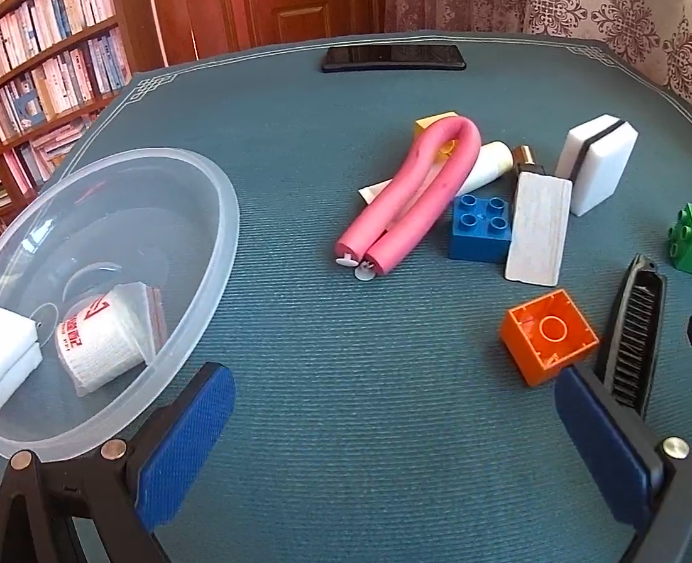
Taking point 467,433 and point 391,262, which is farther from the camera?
point 391,262

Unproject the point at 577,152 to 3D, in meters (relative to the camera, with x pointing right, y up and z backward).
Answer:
(0.134, 0.075, -0.187)

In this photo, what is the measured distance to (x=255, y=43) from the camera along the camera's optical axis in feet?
3.598

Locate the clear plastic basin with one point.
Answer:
(214, 214)

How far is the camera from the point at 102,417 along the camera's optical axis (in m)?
0.124

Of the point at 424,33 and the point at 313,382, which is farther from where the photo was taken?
the point at 424,33

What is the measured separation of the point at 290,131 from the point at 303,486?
10.59 inches

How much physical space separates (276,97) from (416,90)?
0.142 meters

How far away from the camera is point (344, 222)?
229mm

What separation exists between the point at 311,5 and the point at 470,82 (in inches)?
39.47

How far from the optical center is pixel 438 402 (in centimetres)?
15.4

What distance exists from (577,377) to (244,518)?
13.3 centimetres

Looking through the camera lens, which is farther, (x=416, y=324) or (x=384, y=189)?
(x=384, y=189)

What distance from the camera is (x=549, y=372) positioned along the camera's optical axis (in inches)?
5.44

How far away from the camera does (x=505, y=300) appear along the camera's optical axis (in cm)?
18.2

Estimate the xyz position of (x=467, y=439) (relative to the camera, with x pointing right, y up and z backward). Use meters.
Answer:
(0.048, -0.065, -0.143)

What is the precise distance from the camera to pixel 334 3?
3.376 ft

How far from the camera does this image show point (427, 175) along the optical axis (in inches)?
8.38
